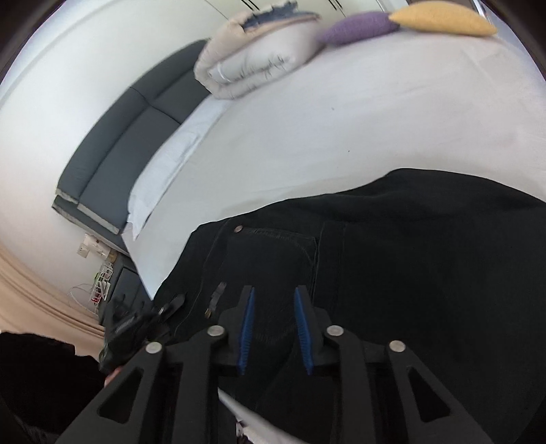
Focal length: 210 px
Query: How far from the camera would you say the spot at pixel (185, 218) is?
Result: roughly 53.0 centimetres
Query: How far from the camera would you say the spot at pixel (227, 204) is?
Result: roughly 41.1 centimetres
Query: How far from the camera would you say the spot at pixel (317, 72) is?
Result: roughly 55.2 centimetres
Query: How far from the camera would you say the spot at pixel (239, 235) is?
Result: roughly 28.0 centimetres
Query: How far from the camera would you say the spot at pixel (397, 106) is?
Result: roughly 26.2 centimetres
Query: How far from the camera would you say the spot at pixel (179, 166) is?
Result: roughly 94.8 centimetres
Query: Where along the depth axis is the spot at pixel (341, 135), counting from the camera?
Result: roughly 30.9 centimetres
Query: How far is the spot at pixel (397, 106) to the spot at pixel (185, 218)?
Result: roughly 55.0 centimetres
